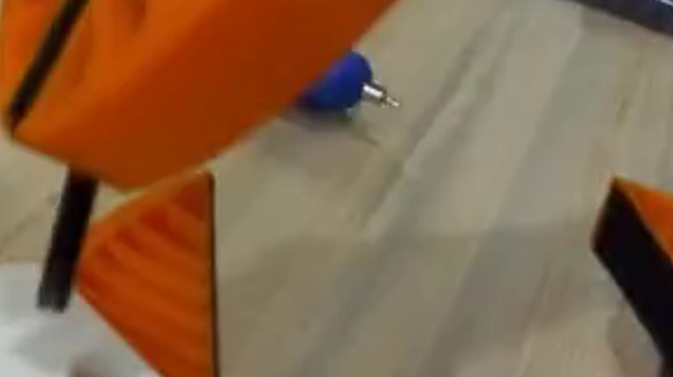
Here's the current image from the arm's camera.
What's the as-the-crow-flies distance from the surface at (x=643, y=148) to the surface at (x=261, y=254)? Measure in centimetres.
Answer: Just about 30.6 centimetres.
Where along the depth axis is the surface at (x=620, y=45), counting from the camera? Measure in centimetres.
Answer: I'd say 72.7 centimetres.
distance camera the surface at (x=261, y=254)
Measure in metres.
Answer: Looks like 0.413 metres.
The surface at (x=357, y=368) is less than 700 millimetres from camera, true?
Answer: Yes
